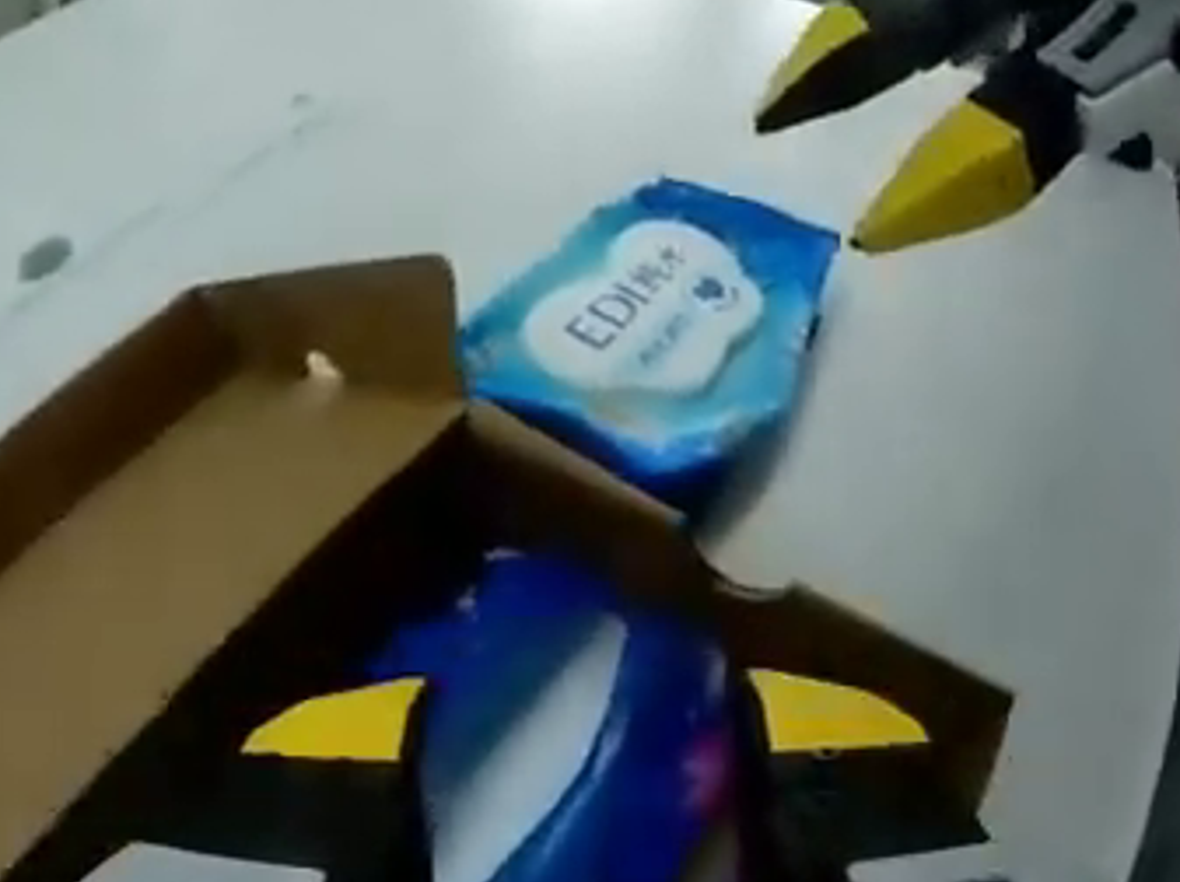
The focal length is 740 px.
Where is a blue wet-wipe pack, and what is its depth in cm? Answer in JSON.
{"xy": [649, 344], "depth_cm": 27.6}
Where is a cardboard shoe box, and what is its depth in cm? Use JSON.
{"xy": [183, 554], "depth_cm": 17.2}
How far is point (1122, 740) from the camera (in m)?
0.197
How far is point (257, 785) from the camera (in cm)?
7.0
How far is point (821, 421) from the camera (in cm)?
30.1
